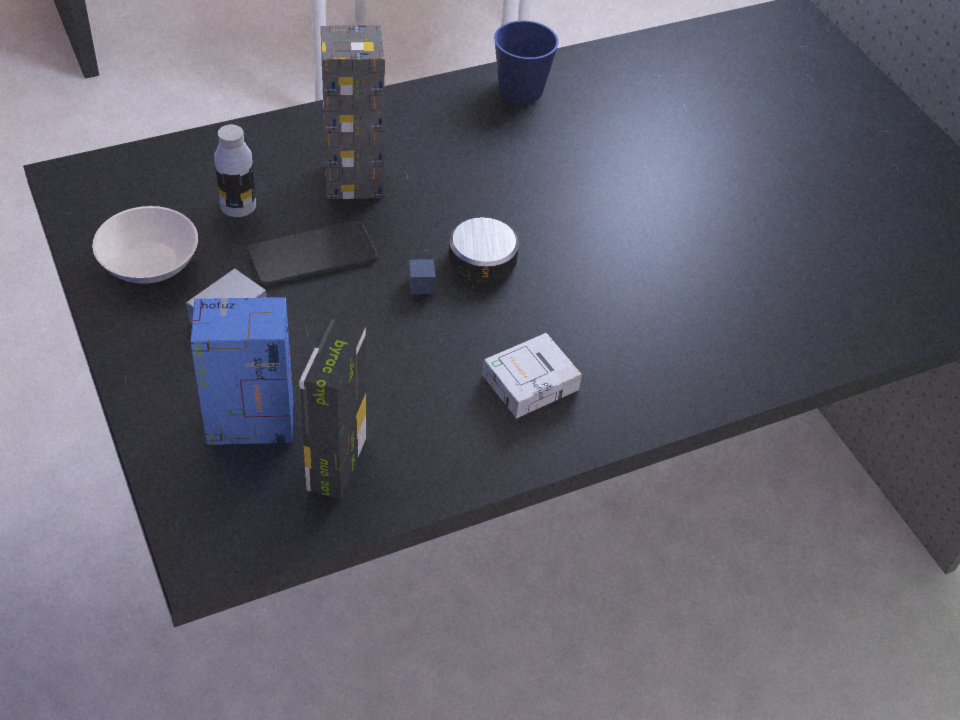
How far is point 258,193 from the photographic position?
1654 millimetres

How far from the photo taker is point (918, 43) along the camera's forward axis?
1.828 m

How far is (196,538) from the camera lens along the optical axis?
1311mm

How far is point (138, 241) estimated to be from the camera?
5.169 feet

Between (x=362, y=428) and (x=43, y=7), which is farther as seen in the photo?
(x=43, y=7)

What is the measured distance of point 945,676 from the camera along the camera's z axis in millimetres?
1990

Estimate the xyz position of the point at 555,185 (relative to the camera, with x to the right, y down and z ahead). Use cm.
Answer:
(9.9, -22.9, 170.1)

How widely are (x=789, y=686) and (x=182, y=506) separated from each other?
105.6cm

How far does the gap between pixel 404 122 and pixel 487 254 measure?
12.14 inches

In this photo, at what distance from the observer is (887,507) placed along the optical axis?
7.198 feet

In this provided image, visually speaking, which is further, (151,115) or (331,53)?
(151,115)

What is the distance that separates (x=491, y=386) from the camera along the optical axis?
1466mm

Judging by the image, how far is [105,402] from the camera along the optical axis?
4.652ft

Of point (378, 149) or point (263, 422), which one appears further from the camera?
point (378, 149)

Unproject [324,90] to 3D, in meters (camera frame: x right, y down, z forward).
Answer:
(-0.183, -0.318, 1.525)

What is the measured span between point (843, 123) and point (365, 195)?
2.272 feet

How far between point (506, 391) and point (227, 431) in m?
0.307
